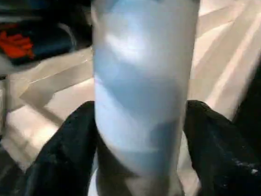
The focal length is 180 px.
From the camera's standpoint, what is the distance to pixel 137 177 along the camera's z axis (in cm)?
7.6

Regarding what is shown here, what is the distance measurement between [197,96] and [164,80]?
23.4 centimetres

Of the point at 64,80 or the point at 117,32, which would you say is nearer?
the point at 117,32

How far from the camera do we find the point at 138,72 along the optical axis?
63mm

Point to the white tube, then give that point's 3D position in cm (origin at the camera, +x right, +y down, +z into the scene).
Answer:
(141, 74), at (0.4, -0.8, 6.3)

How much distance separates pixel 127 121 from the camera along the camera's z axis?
0.227 ft

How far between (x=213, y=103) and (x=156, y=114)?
227 mm

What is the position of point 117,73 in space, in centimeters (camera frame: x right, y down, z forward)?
(-0.5, -0.9, 6.5)

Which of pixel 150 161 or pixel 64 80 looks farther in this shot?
pixel 64 80

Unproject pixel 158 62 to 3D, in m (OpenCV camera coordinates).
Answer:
(0.009, -0.012, 0.062)

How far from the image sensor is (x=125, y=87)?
6.6 centimetres

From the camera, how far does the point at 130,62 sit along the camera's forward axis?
0.205 ft

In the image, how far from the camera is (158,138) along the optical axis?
7.2cm

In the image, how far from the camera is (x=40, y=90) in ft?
1.21

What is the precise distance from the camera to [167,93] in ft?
0.22

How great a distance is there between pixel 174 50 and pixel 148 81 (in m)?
0.01

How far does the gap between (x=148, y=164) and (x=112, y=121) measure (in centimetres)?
2.3
